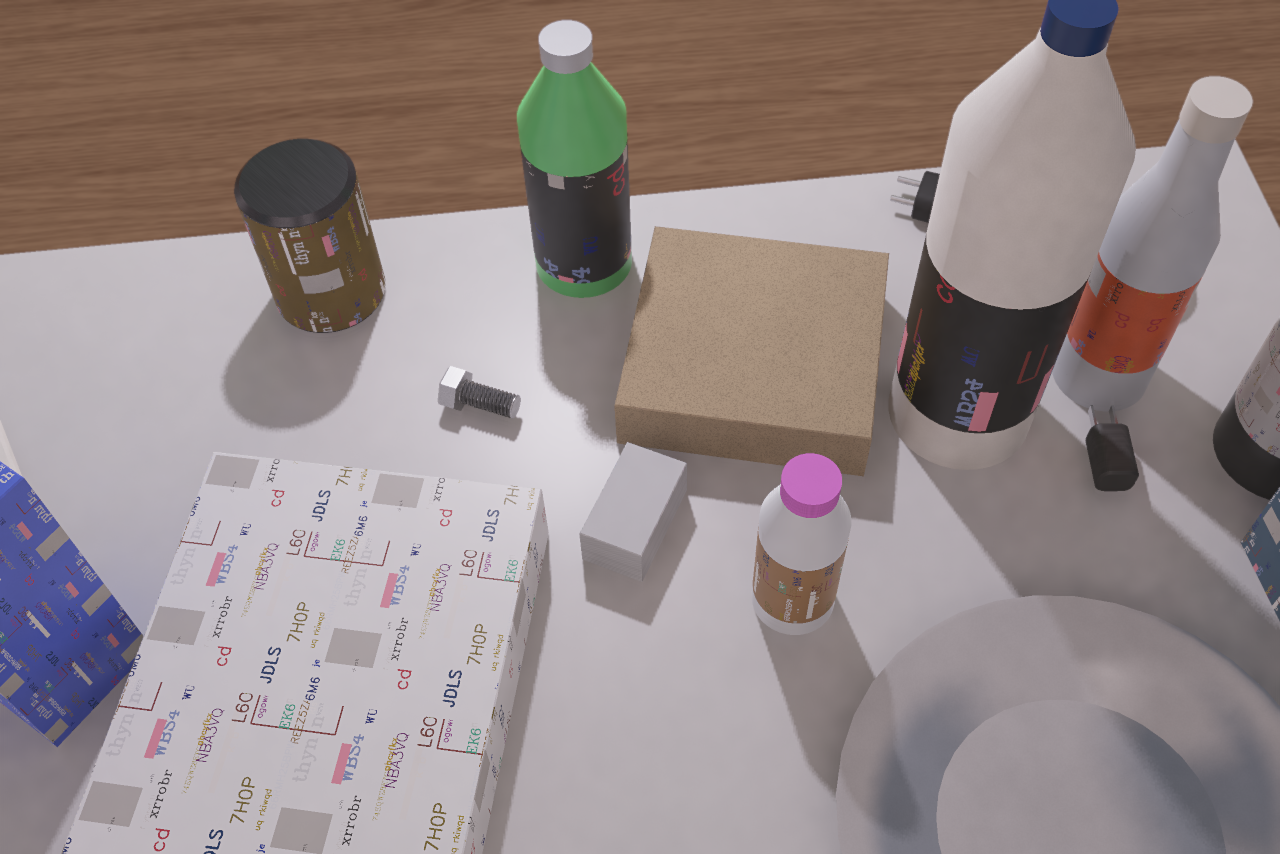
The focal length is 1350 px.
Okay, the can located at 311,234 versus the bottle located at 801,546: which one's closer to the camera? The bottle.
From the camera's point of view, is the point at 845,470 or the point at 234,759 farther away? The point at 845,470.
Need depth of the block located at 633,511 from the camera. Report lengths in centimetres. Roughly 77.6cm.
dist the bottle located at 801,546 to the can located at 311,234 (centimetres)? Roughly 35.3cm.
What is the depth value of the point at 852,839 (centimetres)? Roughly 67.9cm.
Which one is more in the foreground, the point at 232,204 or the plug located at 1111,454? The plug located at 1111,454.
